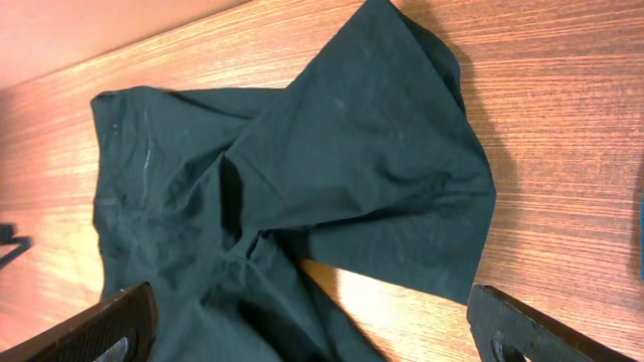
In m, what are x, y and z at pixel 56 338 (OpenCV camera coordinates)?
(-0.049, 0.030, 0.061)

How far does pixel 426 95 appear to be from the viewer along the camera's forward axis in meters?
0.25

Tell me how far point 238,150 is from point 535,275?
27.9 cm

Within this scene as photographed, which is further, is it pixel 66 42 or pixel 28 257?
pixel 28 257

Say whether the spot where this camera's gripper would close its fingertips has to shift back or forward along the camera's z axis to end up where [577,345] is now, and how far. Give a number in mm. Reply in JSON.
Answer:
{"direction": "back", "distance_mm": 34}

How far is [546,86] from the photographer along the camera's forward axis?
0.747 ft

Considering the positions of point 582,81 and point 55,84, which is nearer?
point 582,81

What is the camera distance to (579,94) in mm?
219

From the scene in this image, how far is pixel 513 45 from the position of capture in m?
0.24

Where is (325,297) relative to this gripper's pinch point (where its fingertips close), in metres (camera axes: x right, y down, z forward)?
(0.007, 0.075, 0.212)

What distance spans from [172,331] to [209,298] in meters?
0.07

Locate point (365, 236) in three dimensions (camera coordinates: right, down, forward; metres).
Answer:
(0.041, 0.049, 0.283)

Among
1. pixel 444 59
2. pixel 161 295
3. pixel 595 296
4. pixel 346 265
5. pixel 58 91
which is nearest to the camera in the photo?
pixel 595 296

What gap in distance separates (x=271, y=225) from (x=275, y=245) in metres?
0.02

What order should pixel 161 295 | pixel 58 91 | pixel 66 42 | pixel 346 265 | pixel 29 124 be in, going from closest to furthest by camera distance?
1. pixel 346 265
2. pixel 161 295
3. pixel 66 42
4. pixel 58 91
5. pixel 29 124

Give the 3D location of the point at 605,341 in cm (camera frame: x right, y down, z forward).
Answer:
(18.4, 10.4, 20.8)

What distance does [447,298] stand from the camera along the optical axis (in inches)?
9.77

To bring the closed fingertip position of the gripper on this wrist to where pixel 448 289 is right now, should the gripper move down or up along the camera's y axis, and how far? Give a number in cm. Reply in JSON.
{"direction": "down", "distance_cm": 4.8}

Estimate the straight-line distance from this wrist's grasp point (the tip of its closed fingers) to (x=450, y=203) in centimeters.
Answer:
18.6

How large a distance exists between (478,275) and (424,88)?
0.15 m

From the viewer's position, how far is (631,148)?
0.20m

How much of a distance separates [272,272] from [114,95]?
0.36 meters

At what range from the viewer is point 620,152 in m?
0.21

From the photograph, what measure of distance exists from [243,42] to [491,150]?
0.29 m

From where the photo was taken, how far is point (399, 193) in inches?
10.26

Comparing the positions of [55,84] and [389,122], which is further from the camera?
[55,84]

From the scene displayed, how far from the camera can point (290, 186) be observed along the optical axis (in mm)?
312
